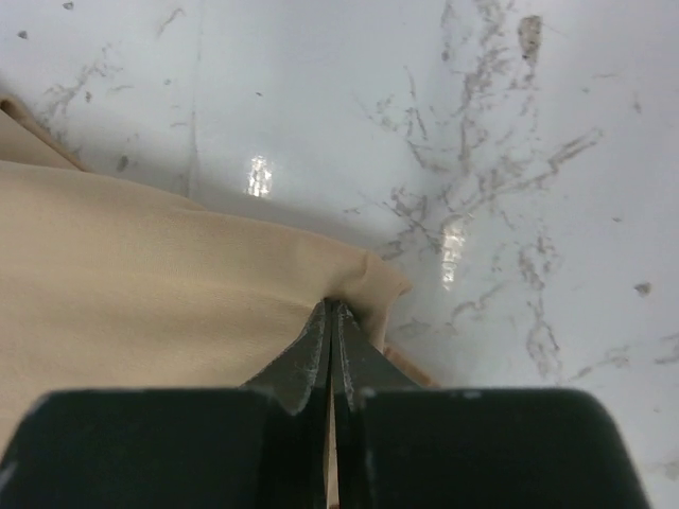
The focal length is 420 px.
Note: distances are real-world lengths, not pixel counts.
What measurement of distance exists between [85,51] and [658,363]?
0.245m

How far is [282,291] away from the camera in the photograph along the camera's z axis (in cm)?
15.2

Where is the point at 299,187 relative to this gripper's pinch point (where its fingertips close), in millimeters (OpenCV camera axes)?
(-12, -46, 7)

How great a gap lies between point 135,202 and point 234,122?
46 millimetres

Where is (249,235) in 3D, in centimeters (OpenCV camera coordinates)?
(-3.1, -0.7, 14.6)

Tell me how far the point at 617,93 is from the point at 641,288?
68 millimetres

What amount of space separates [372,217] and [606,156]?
0.268 feet

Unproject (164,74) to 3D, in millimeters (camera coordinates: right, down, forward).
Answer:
(-64, -67, 154)

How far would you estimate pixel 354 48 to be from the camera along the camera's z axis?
14.2 cm

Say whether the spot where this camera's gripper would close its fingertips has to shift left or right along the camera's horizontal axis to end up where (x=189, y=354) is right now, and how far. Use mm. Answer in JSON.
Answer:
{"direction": "left", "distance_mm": 58}

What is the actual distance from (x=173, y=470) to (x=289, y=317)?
0.424 feet

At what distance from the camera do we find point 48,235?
0.159 metres

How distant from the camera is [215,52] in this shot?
0.149m

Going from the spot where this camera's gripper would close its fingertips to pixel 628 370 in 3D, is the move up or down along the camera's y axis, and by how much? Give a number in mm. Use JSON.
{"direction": "down", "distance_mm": 23}

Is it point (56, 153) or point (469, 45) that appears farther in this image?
point (56, 153)

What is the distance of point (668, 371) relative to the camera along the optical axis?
0.153 meters

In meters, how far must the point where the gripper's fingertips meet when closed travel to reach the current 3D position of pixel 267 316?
0.027

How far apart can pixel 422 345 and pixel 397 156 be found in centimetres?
7.4

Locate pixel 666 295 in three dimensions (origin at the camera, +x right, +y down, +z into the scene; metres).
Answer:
(0.118, 0.014, 0.146)

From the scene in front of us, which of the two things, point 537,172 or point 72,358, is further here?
point 72,358

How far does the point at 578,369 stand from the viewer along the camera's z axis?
0.158 metres

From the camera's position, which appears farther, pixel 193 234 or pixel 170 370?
pixel 170 370

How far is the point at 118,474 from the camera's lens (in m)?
0.030

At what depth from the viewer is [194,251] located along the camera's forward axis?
0.482ft

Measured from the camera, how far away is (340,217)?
0.514 feet
